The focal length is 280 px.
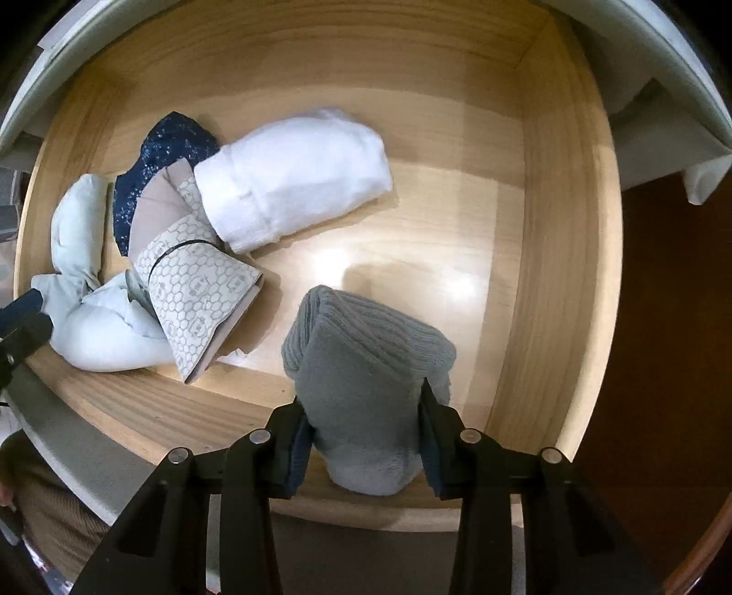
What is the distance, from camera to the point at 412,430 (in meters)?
0.099

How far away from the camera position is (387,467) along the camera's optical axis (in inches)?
3.86

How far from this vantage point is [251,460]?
6.5 centimetres

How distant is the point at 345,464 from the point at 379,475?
0.015 metres

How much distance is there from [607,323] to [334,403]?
4.93 inches

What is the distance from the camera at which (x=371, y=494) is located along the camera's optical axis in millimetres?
105

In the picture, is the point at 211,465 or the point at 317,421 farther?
the point at 317,421

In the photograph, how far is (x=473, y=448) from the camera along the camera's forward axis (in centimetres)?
7.2

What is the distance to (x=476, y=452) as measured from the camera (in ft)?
0.228

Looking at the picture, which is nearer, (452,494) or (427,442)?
(452,494)

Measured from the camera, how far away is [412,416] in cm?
9.9

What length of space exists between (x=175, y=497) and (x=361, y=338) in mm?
79

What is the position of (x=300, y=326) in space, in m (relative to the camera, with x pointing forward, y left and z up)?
(0.103, 0.027, -0.006)

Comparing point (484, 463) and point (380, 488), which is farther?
point (380, 488)

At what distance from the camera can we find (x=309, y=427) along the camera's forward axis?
9.6cm

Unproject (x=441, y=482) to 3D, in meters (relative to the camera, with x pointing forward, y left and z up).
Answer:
(0.065, -0.018, -0.047)

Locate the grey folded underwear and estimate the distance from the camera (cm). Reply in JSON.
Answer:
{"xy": [366, 366], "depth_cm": 9.6}

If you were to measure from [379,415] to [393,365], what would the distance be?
0.061 feet

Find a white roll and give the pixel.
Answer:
(293, 178)
